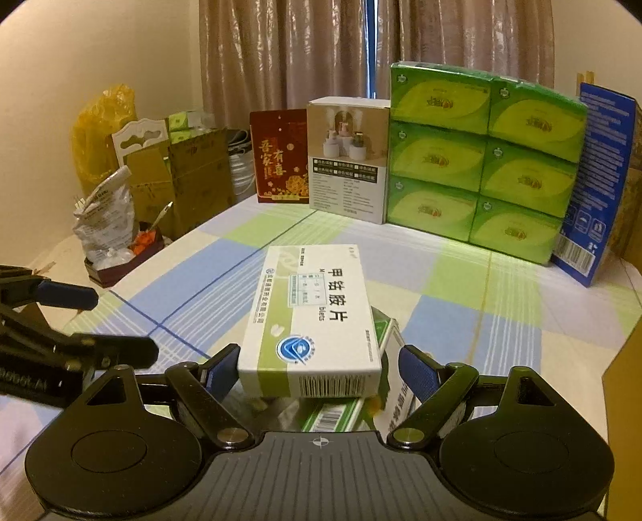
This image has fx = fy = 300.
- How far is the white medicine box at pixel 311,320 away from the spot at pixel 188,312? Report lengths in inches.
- 7.4in
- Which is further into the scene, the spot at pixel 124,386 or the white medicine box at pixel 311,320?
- the white medicine box at pixel 311,320
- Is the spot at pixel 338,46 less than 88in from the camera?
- yes
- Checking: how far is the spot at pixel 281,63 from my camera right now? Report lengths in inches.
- 46.5in
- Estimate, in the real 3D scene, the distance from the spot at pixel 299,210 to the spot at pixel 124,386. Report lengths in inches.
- 17.6in
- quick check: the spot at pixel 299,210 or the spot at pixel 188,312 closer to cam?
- the spot at pixel 188,312
